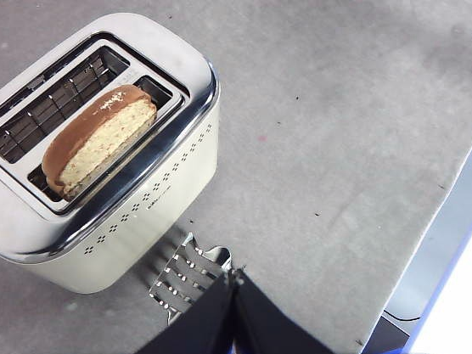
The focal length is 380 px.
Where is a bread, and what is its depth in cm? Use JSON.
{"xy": [100, 140], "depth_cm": 29.2}
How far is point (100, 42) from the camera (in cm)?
37.3
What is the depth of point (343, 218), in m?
0.51
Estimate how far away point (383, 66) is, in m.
0.61
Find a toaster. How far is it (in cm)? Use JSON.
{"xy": [126, 230], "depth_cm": 36.4}
